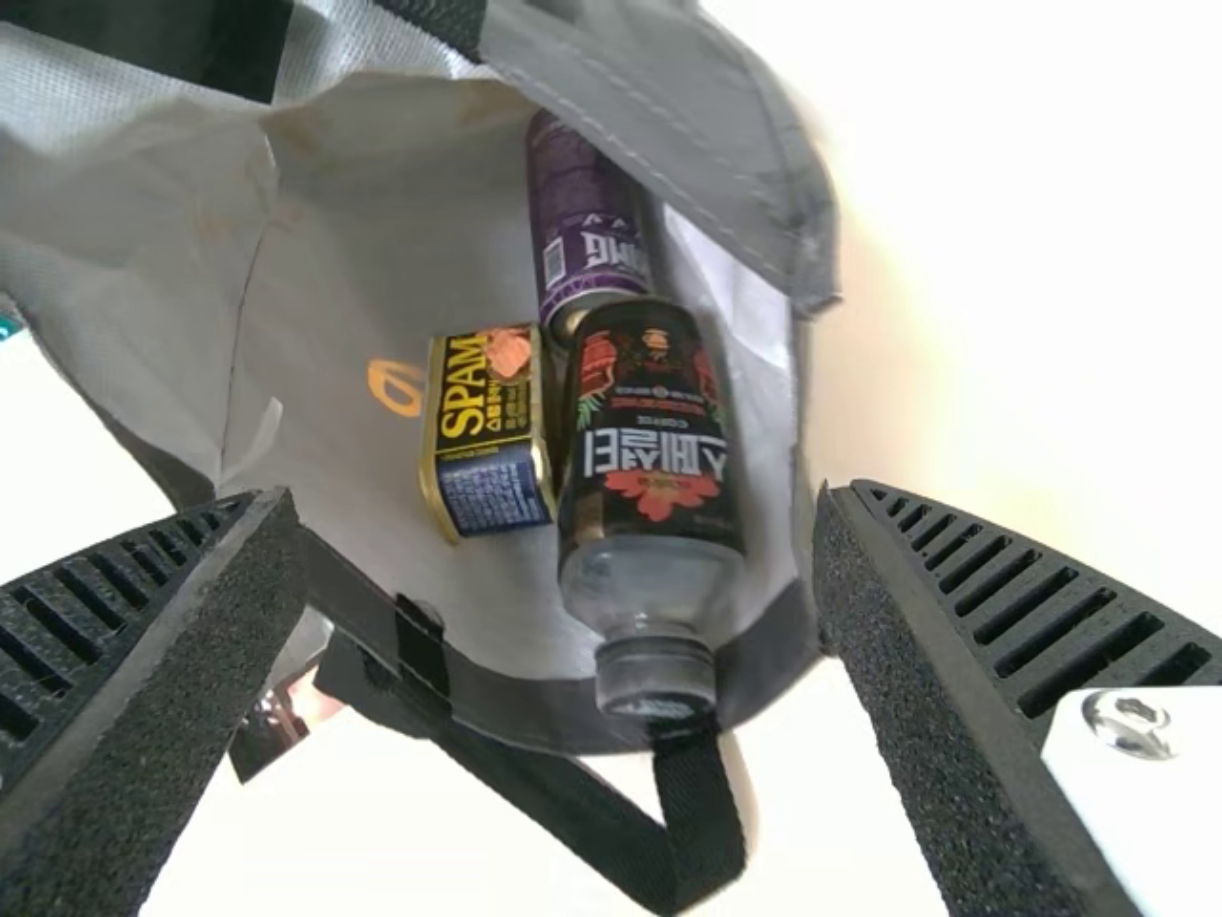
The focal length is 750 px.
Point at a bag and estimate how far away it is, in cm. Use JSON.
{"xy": [294, 268], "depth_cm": 41.1}
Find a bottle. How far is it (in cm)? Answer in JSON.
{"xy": [652, 533], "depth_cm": 25.4}
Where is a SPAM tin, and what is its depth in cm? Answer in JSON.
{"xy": [485, 469], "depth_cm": 29.5}
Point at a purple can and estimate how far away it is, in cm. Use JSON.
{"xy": [592, 262], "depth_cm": 33.2}
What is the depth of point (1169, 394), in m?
0.313
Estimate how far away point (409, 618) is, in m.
0.250
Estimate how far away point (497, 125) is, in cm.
47.3
